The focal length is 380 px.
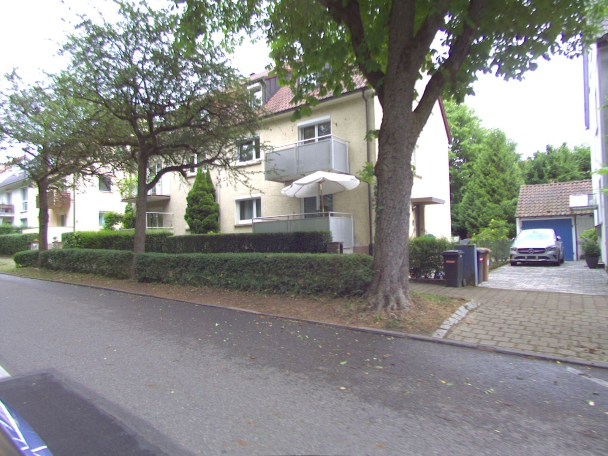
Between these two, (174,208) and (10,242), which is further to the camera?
(10,242)

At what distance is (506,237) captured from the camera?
16468mm

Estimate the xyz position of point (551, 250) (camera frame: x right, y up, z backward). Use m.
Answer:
(9.79, -0.88, -14.85)

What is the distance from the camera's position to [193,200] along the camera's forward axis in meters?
19.4

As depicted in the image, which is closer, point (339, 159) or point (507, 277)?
point (507, 277)

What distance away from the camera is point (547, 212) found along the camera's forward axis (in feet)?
63.6

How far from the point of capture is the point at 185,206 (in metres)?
21.8

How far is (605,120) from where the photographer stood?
412 inches

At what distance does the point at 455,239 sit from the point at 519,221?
40.8 feet

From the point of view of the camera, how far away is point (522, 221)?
20256 millimetres

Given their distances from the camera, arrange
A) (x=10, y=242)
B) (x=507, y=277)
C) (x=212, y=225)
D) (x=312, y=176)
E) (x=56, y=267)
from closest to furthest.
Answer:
(x=507, y=277)
(x=312, y=176)
(x=56, y=267)
(x=212, y=225)
(x=10, y=242)

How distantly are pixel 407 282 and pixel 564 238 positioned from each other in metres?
17.0

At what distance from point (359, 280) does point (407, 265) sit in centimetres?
92

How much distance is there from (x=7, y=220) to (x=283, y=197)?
36.0m

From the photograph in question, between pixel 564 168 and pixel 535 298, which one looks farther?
pixel 564 168

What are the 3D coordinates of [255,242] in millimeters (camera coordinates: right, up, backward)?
(-1804, -520, -14181)

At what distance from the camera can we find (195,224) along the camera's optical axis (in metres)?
19.3

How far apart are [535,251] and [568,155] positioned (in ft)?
73.2

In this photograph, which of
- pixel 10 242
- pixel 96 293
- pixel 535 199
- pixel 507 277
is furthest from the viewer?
pixel 10 242

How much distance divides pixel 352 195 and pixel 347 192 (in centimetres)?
24

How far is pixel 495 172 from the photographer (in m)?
24.2

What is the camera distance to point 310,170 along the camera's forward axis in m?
14.9

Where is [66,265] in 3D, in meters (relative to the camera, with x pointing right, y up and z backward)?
(-9.56, -1.45, -15.41)
